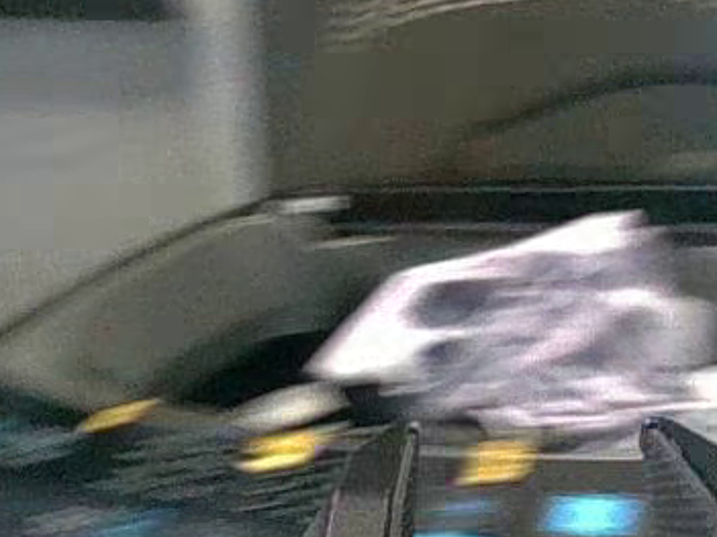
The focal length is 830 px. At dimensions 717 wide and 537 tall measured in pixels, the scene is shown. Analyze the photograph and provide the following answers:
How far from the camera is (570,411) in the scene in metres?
0.36

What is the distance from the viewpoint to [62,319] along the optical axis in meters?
0.49

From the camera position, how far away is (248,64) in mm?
652

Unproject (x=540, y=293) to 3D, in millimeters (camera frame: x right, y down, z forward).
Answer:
(95, 13, 421)

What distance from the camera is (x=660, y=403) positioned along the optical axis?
1.158ft

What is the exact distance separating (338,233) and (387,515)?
55.0 centimetres

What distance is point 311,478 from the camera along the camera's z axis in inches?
10.27

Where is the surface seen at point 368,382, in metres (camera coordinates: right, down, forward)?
(0.006, 0.061, 0.431)

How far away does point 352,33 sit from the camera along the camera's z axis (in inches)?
23.99

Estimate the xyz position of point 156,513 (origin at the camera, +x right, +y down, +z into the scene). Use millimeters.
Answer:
(-64, 79, 264)

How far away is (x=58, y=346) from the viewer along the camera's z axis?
474mm

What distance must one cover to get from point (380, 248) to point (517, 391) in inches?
9.49

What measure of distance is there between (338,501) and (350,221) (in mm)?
549

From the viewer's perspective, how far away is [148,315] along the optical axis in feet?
1.79

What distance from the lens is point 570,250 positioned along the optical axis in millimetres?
441
